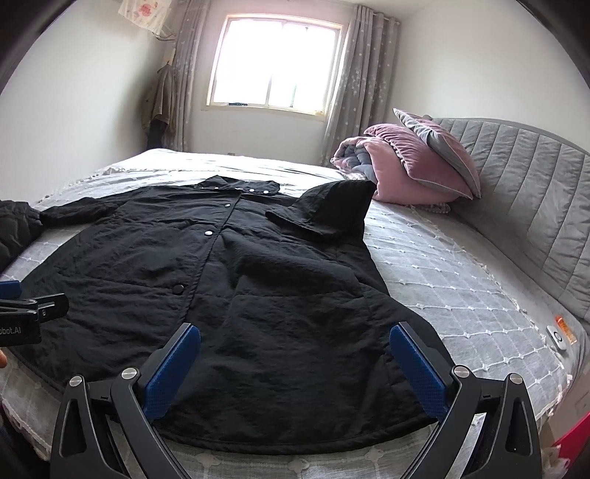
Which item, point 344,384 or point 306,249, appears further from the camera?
point 306,249

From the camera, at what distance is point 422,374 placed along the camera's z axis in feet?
0.25

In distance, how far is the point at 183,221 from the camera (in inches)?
15.95

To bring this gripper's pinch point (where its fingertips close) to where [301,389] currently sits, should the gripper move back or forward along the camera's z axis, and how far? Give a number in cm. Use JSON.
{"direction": "forward", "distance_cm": 4.1}

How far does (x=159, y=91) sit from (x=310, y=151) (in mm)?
1892

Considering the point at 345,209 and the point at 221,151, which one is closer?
the point at 345,209

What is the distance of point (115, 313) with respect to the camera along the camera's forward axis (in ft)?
0.61

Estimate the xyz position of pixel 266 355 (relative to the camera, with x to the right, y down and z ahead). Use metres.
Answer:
(-0.028, 0.090, 0.196)

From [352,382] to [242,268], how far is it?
201mm

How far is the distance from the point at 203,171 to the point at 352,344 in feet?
3.05

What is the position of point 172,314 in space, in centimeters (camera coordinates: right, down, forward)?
(-13.3, 6.0, 21.2)

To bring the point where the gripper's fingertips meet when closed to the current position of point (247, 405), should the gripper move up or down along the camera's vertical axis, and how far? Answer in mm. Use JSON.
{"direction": "down", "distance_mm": 79}

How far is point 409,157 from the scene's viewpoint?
31.74 inches

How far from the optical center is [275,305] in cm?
25.4

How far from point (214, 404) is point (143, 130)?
2.83m

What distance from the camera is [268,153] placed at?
8.124ft

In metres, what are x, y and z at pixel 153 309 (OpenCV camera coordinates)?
(-0.155, 0.056, 0.209)

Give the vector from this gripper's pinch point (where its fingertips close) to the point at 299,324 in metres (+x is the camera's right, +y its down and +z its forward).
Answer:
(0.002, 0.034, 0.105)

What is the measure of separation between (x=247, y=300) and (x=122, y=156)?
2.46 m

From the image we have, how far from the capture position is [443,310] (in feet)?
1.06

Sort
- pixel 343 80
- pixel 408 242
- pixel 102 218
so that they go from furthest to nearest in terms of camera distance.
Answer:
1. pixel 343 80
2. pixel 408 242
3. pixel 102 218

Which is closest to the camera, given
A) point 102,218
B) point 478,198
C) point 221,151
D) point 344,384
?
point 344,384

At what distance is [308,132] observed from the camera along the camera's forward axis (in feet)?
7.78

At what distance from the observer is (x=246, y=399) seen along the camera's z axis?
155 mm

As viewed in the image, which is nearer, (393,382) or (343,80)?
(393,382)

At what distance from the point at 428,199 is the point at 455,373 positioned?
1.11 meters

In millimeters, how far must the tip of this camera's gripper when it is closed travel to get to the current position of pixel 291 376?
85
